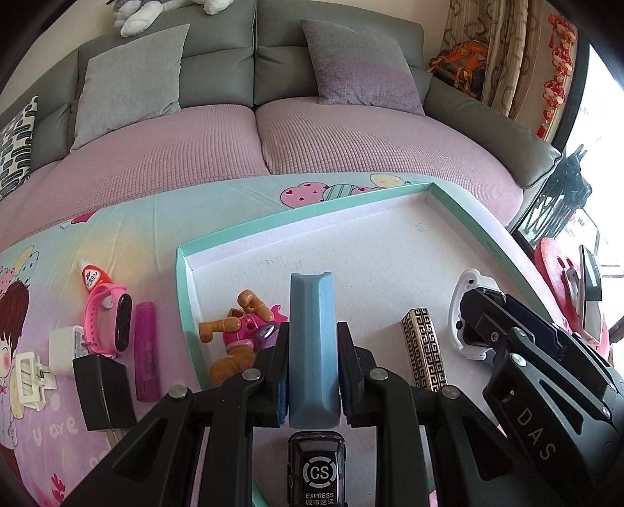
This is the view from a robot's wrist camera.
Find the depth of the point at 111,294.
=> Approximately 13.2 cm
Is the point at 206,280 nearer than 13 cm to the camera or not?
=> No
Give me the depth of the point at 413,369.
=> Approximately 14.9 cm
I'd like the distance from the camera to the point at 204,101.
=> Approximately 58.2 cm
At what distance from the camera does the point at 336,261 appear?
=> Approximately 20.6 cm
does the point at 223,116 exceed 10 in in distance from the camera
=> Yes
